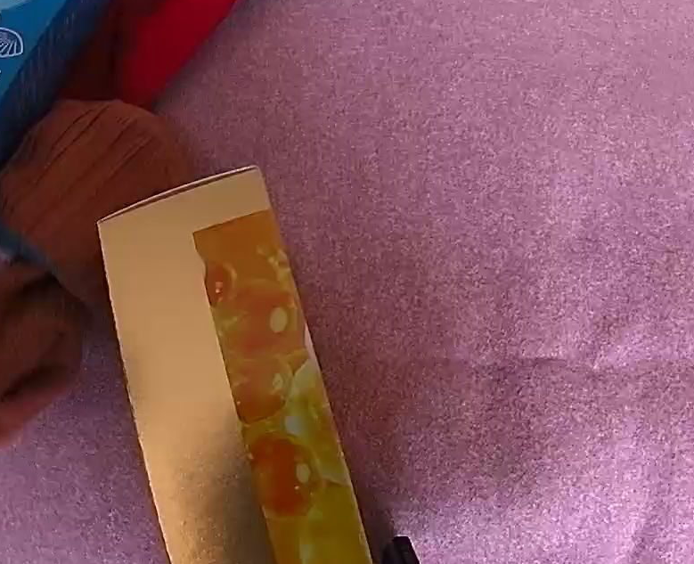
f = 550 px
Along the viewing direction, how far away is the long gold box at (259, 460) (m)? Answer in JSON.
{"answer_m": 0.089}
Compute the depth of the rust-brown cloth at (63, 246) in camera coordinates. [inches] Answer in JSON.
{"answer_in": 4.2}
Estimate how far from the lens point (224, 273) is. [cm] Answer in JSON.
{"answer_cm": 10.0}
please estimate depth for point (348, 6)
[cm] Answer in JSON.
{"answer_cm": 16.7}
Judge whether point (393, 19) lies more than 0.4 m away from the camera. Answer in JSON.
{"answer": false}
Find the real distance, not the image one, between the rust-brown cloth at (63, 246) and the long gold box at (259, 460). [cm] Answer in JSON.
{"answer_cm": 6.4}
